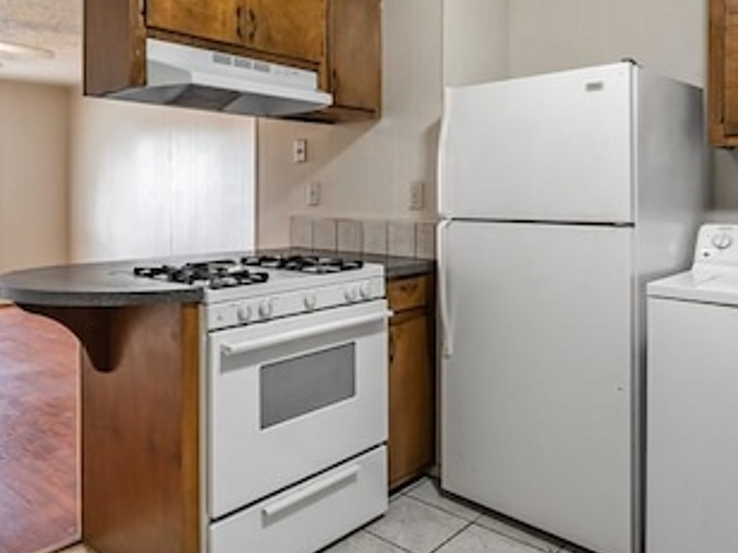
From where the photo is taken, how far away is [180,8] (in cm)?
214

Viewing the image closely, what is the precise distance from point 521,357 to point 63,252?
651cm

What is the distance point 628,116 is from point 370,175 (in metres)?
1.28

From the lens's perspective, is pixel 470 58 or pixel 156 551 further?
pixel 470 58

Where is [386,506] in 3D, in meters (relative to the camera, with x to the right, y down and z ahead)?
(0.06, 0.84, 2.61)

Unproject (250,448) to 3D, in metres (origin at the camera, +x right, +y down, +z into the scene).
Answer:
(-0.36, 0.50, 2.03)

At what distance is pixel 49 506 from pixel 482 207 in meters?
2.02

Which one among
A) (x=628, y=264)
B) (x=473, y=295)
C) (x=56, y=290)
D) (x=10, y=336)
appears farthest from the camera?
(x=10, y=336)

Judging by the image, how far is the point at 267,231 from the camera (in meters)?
3.54

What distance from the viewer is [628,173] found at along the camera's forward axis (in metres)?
2.08

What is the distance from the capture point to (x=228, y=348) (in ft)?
6.25

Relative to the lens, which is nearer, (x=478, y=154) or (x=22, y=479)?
(x=478, y=154)

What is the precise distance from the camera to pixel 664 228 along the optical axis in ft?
7.45

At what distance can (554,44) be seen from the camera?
9.85ft

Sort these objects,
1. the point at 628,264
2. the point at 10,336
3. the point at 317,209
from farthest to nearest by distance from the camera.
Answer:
the point at 10,336, the point at 317,209, the point at 628,264

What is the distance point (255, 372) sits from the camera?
202 centimetres

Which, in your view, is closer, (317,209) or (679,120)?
(679,120)

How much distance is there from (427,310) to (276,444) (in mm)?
922

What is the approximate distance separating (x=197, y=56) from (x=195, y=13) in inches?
5.9

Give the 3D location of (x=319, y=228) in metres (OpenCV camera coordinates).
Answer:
(-0.25, -0.25, 3.25)

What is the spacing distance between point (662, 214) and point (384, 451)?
50.6 inches

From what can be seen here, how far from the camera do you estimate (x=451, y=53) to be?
9.13 feet

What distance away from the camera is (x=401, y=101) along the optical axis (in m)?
2.90
